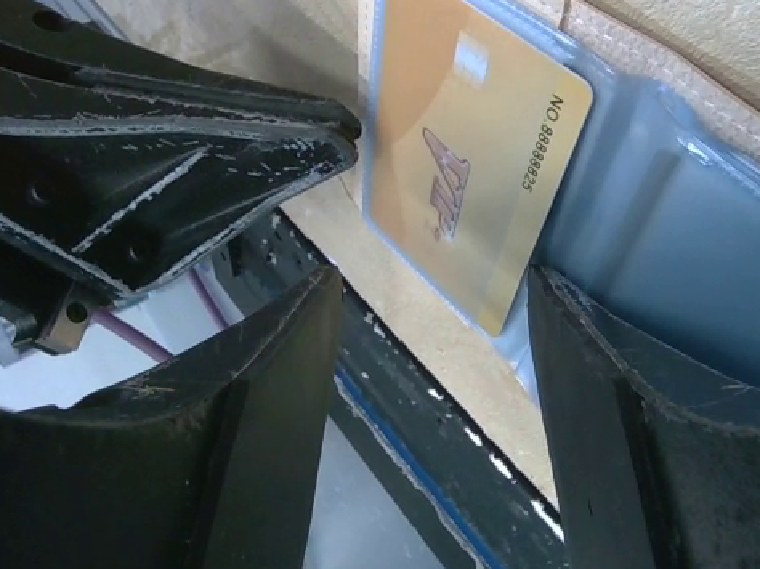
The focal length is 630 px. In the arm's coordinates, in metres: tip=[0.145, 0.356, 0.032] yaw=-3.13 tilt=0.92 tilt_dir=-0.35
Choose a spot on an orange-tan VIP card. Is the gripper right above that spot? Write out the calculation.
Orange-tan VIP card: at (477, 114)
Where the gripper would land: (477, 256)
Error right in the picture ≈ -0.001 m
Error up in the picture ≈ 0.039 m
Picture right, in the arm's axes = (cos(yaw), sin(yaw)) = (cos(-3.13), sin(-3.13)) = (-1.000, -0.012)
Picture up, in the arm's axes = (-sin(yaw), cos(yaw)) = (0.012, -1.000)
Move = error right · picture right + error up · picture up = -0.001 · (-1.000, -0.012) + 0.039 · (0.012, -1.000) = (0.001, -0.039) m
Target = tip + move = (0.145, 0.356) + (0.001, -0.039) = (0.146, 0.317) m
Distance to move = √(0.001² + (-0.039)²) = 0.039 m
Lined up (within 0.02 m)? 0.039 ≥ 0.02, so no
